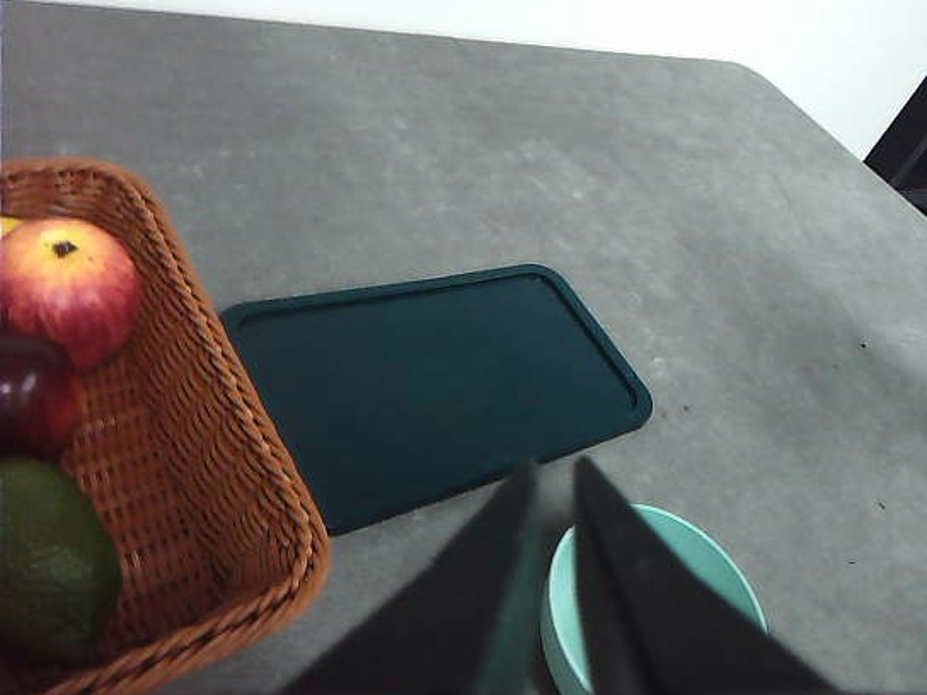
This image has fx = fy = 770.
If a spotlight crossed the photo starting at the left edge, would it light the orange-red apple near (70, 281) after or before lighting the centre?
before
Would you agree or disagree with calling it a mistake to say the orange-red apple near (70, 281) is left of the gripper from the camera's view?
disagree
